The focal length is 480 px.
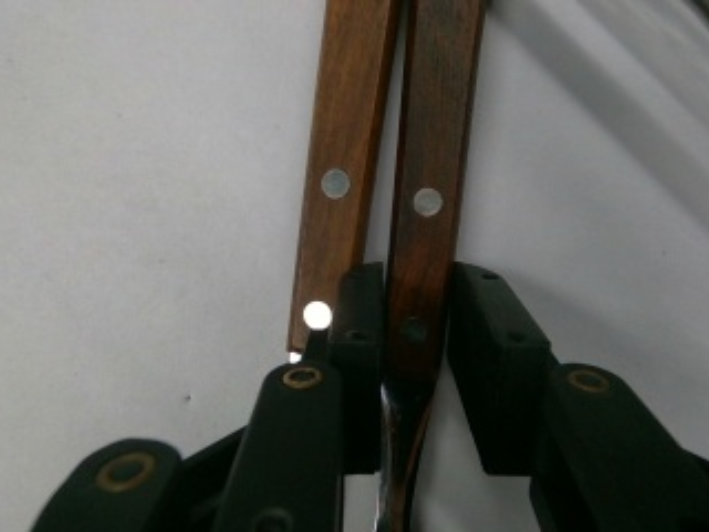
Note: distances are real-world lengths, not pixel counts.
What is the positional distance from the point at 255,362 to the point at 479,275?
0.055 meters

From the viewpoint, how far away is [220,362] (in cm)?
11.1

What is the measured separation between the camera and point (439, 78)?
0.084 meters

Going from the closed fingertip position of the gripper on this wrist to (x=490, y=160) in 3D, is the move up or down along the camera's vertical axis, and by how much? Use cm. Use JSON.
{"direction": "up", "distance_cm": 3.2}

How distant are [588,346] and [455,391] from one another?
0.035 m

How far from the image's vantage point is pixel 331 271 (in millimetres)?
90

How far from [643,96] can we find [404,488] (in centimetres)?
9.7

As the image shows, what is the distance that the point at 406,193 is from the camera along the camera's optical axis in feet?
0.285

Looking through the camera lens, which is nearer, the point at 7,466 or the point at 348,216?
the point at 348,216

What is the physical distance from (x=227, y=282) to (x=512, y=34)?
3.30 inches

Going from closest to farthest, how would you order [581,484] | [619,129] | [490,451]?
[581,484], [490,451], [619,129]

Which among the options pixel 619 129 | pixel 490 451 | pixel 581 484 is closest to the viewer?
pixel 581 484

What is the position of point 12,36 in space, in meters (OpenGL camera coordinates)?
(-0.079, 0.053, -0.112)

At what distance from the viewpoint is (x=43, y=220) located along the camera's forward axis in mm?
114

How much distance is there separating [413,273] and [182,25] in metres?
0.077

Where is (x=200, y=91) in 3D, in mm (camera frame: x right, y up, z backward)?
(-34, 39, -109)

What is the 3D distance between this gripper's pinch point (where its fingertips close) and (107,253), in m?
0.070

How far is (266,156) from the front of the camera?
0.357ft

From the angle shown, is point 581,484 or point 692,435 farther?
point 692,435

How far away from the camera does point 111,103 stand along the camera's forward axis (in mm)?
111

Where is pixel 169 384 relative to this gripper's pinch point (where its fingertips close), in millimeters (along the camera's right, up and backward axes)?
(-55, -19, -1)

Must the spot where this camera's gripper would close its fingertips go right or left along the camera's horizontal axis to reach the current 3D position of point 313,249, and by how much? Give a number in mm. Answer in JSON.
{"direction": "left", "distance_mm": 21}

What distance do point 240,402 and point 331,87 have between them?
7.2 cm

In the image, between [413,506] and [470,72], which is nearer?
[470,72]

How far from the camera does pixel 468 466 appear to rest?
11.0 cm

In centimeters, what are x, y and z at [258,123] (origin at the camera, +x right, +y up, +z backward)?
(-2.1, 3.2, -10.8)

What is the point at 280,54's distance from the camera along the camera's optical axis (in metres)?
0.107
